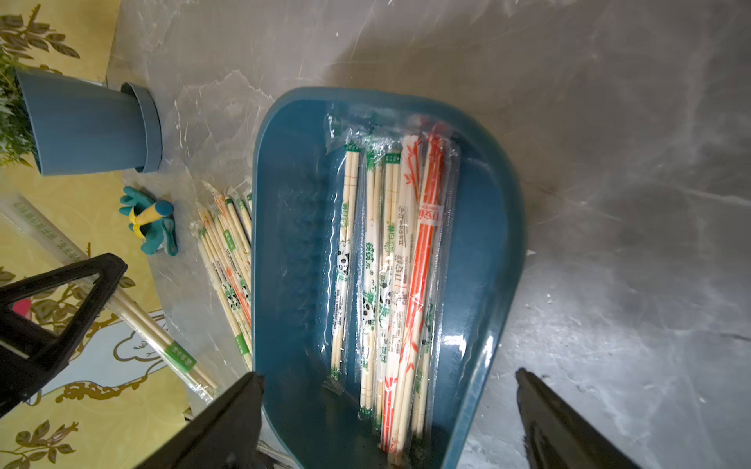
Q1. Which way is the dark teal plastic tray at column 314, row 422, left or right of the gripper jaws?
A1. left

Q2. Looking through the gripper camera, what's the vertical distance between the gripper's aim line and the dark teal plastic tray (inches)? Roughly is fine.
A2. 5 inches down

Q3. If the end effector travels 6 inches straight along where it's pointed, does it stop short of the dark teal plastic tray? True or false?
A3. false

